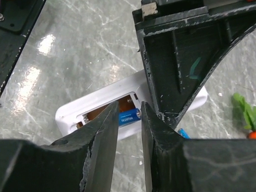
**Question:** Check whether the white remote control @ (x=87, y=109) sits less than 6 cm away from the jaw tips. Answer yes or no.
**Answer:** Yes.

